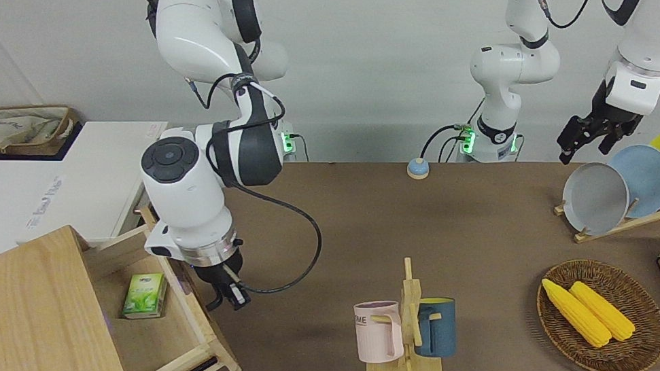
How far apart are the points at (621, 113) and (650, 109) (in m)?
0.074
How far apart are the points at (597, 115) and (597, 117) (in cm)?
0.4
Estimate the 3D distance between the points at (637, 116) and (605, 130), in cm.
7.2
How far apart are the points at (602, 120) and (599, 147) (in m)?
0.120
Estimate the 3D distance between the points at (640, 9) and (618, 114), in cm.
15.3
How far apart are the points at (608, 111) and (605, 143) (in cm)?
13.5
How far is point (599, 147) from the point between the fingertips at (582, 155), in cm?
4.5
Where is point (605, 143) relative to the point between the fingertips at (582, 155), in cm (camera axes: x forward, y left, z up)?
-0.5, -4.2, 2.4
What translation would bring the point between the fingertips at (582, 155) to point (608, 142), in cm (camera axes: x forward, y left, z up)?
-1.4, -4.3, 2.3
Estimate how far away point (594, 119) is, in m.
0.703
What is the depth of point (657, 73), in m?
0.599
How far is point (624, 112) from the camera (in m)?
0.667
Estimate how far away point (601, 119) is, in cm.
70.2
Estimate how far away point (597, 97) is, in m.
0.691
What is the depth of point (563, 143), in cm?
73.9
